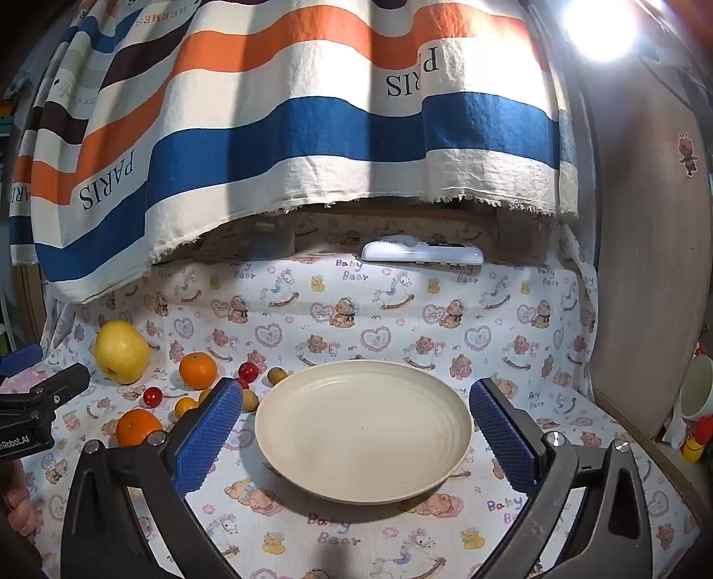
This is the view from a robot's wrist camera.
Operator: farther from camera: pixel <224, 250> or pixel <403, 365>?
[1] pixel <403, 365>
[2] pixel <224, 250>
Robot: [2] pixel <224, 250>
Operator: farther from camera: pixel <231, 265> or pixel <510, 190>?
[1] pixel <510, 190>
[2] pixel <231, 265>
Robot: [2] pixel <231, 265>
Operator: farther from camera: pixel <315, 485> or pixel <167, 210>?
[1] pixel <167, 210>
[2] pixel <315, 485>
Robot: [1] pixel <167, 210>
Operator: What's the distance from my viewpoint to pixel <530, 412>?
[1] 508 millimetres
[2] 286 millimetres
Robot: [2] 286 millimetres
